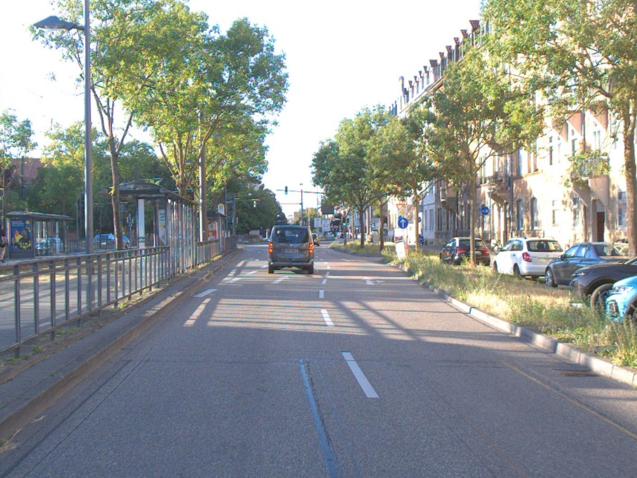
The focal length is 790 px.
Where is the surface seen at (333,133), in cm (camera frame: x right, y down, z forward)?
(132, -888, 6973)

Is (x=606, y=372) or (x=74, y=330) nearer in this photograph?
(x=606, y=372)

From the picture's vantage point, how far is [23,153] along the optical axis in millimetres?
44327

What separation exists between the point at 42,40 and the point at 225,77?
13699 millimetres

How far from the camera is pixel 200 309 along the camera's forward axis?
1596 centimetres

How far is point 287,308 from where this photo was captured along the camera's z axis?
16237 mm

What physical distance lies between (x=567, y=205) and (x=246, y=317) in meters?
34.7

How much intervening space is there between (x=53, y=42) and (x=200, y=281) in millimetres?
8313

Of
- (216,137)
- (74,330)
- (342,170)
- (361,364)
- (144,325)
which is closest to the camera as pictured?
(361,364)

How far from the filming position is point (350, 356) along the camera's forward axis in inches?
399

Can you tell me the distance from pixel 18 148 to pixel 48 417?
128 feet

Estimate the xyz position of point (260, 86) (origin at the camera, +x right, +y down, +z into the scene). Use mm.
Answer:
(-2294, -5790, 31244)

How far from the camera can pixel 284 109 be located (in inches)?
1318

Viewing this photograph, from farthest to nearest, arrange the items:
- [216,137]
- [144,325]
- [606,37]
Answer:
[216,137] → [606,37] → [144,325]

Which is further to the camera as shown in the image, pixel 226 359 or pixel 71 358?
pixel 226 359

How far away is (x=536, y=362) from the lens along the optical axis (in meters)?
9.94

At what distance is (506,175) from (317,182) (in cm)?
1726

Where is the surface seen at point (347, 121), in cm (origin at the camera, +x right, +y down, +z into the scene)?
(209, -805, 5711)

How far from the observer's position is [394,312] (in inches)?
630

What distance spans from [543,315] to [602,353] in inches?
155

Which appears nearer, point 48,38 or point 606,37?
point 606,37

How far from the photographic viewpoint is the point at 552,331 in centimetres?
1195

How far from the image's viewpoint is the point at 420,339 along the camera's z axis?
1186cm
